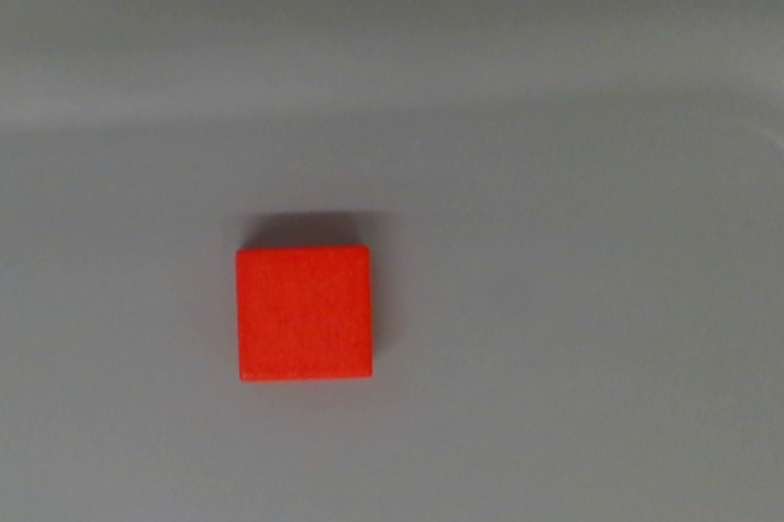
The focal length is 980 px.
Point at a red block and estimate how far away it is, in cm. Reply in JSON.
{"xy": [303, 298], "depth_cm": 32.8}
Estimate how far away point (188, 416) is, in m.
0.35
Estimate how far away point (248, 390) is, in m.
0.35
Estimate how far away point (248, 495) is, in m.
0.35
